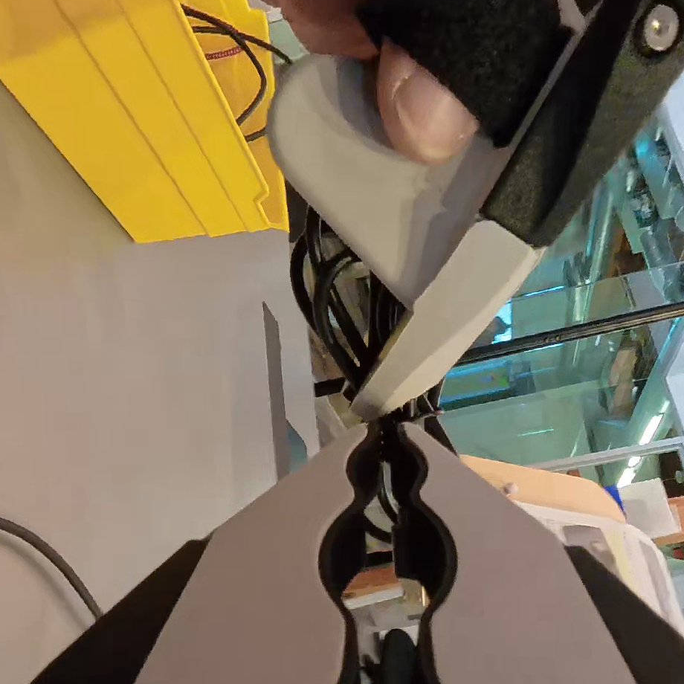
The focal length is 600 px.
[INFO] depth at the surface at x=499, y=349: 201.2 centimetres
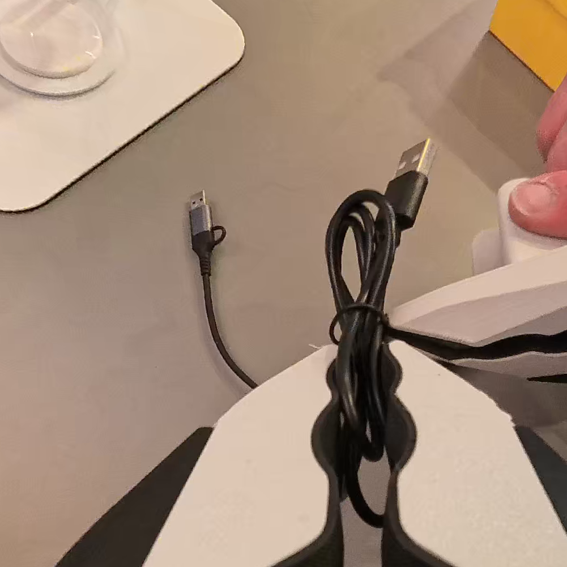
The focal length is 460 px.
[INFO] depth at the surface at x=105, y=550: 6.8 centimetres
